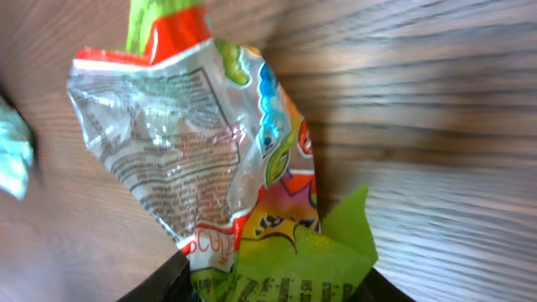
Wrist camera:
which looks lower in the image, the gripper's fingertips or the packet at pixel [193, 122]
The gripper's fingertips

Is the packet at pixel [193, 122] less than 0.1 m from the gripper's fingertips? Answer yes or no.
Yes

